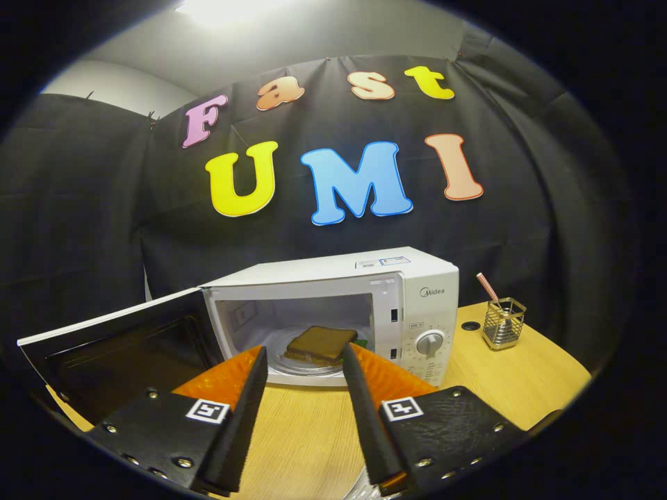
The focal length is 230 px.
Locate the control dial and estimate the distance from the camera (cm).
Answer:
(429, 343), 25.2 cm

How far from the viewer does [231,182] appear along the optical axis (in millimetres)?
790

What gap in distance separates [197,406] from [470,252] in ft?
2.541

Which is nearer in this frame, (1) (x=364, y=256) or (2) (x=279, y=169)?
(1) (x=364, y=256)

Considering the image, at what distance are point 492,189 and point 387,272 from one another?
0.656 metres

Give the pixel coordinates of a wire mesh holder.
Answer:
[502, 322]

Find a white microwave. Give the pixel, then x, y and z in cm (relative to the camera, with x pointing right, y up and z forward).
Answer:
(411, 306), at (9.5, -7.6, 25.5)

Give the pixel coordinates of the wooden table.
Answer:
[515, 375]

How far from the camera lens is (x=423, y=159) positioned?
0.675 metres

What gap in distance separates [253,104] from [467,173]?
930 millimetres

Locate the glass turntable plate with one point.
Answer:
(300, 365)

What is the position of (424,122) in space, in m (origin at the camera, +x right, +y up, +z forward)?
(0.353, 0.538, 0.667)

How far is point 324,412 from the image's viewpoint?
27.2 centimetres

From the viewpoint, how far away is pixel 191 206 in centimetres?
81.8

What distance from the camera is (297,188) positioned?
75.3cm

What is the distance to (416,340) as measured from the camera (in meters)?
0.259

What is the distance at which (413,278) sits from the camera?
25.2cm

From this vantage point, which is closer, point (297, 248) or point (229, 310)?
point (229, 310)

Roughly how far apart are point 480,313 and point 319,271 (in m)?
0.526

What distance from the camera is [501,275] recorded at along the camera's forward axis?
0.613 metres

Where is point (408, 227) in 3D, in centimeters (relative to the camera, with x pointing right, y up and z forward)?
(23.7, 8.2, 69.2)

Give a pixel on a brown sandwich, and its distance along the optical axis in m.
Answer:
[320, 345], 0.391 m

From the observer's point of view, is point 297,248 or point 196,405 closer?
point 196,405
